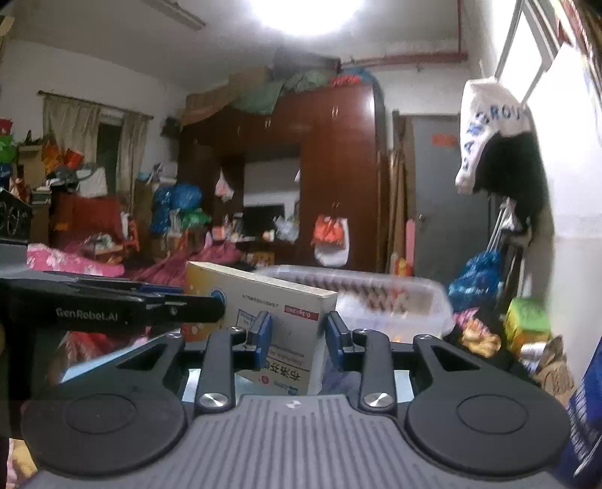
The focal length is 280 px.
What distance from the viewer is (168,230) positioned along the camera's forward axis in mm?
3083

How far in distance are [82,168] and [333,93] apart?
2841 mm

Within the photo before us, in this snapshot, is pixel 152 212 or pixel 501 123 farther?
pixel 152 212

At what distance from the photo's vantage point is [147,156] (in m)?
3.465

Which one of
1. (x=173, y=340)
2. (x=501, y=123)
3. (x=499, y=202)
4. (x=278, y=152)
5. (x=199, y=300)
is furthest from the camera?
(x=278, y=152)

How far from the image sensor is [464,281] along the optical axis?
139.3cm

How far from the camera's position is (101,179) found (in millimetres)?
2569

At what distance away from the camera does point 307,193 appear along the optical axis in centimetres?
270.1

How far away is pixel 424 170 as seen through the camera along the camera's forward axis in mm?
2436

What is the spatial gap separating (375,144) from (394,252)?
103.8 centimetres

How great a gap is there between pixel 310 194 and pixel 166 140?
2595mm

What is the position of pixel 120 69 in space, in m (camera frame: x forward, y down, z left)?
(2.763, -2.609, 2.531)

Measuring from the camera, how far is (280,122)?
9.067 feet

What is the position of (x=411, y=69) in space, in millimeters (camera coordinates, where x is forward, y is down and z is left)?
(2565, -2113, -1323)

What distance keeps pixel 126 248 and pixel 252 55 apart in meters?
2.933

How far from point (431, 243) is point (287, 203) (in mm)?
1734

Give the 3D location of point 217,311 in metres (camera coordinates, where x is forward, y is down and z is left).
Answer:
(0.158, 0.035, 0.047)

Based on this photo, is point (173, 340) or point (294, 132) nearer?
point (173, 340)

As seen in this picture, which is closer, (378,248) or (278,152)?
(378,248)

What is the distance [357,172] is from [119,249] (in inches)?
104.07

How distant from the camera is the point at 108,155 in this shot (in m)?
2.973

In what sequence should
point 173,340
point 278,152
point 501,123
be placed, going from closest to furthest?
point 173,340 < point 501,123 < point 278,152

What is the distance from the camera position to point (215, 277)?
0.548 ft
